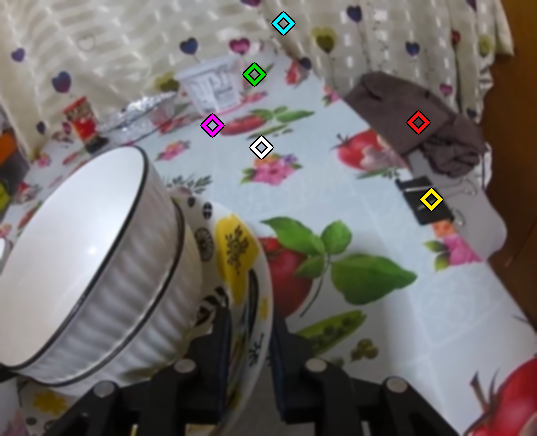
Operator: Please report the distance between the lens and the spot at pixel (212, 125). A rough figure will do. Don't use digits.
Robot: thirty-eight centimetres
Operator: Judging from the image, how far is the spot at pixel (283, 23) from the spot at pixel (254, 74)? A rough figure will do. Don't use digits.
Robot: fifteen centimetres
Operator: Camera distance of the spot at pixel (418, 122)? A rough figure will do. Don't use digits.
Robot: forty-nine centimetres
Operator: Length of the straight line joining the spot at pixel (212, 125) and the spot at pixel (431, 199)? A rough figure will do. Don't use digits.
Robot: thirty-two centimetres
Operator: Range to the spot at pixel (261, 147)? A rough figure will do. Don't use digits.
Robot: twenty-nine centimetres
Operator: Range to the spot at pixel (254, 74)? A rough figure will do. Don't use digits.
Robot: fifty-five centimetres
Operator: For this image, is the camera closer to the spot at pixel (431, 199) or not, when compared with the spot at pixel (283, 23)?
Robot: yes
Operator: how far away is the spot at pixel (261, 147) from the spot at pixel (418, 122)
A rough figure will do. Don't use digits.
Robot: forty-two centimetres
